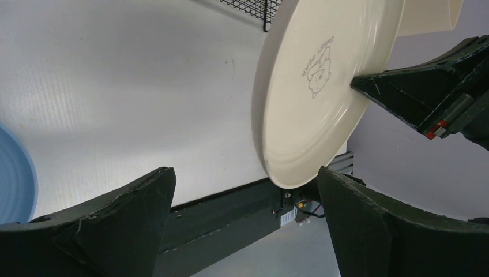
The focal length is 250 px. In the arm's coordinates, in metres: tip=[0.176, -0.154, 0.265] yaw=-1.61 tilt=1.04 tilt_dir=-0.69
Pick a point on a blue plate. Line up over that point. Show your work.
Blue plate: pixel (17, 171)
Where the gripper would land: (110, 138)
Offset right in the picture: about -0.092 m
Offset up in the picture: about -0.026 m
Picture right, in the arm's axes = (cos(yaw), sin(yaw)) = (cos(-1.61), sin(-1.61)) = (-0.039, -0.999)
Picture up, in the arm's axes = (-sin(yaw), cos(yaw)) = (0.999, -0.039)
Move = offset right * picture right + offset up * picture up = -0.092 * (-0.039, -0.999) + (-0.026) * (0.999, -0.039) = (-0.022, 0.093) m
Target = tip + move = (0.176, -0.154) + (-0.022, 0.093) = (0.154, -0.061) m
Length of the move = sqrt((-0.022)^2 + 0.093^2) = 0.096 m
Lined up already (within 0.02 m)? 0.096 >= 0.02, so no
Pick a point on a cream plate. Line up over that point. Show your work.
Cream plate: pixel (330, 40)
Where the gripper would land: (110, 138)
Offset right in the picture: about 0.088 m
Offset up in the picture: about 0.093 m
Picture right, in the arm's axes = (cos(yaw), sin(yaw)) = (cos(-1.61), sin(-1.61)) = (-0.039, -0.999)
Picture up, in the arm's axes = (-sin(yaw), cos(yaw)) = (0.999, -0.039)
Move = offset right * picture right + offset up * picture up = 0.088 * (-0.039, -0.999) + 0.093 * (0.999, -0.039) = (0.089, -0.092) m
Target = tip + move = (0.176, -0.154) + (0.089, -0.092) = (0.265, -0.246) m
Length of the move = sqrt(0.089^2 + (-0.092)^2) = 0.128 m
Lined up already (within 0.02 m)? 0.128 >= 0.02, so no
